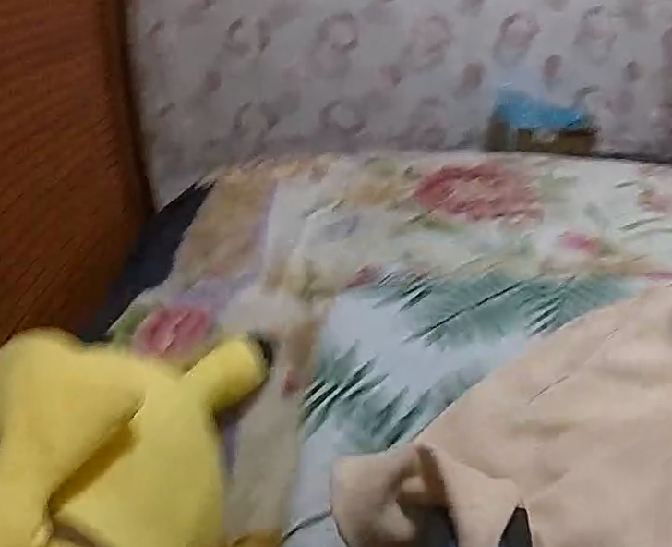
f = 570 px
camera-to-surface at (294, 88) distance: 200.6 centimetres.
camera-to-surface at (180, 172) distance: 216.4 centimetres.
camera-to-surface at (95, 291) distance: 97.7 centimetres.
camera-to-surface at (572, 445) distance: 22.8 centimetres.
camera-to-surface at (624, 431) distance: 23.2 centimetres.
